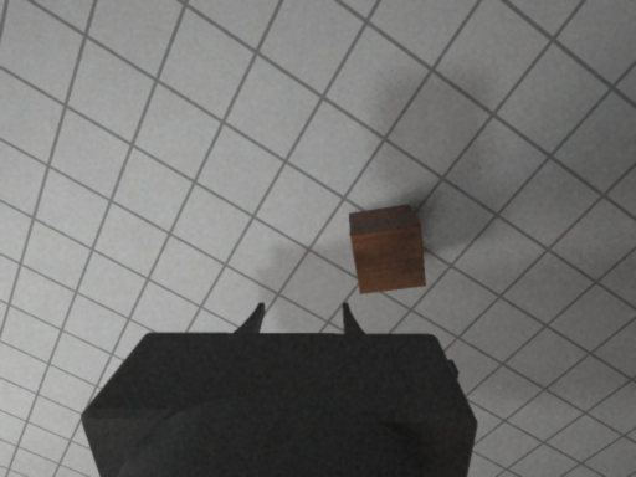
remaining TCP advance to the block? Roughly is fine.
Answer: 16 millimetres
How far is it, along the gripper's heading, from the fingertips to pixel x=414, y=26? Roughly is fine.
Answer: 43 millimetres
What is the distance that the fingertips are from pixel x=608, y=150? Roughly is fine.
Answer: 157 millimetres
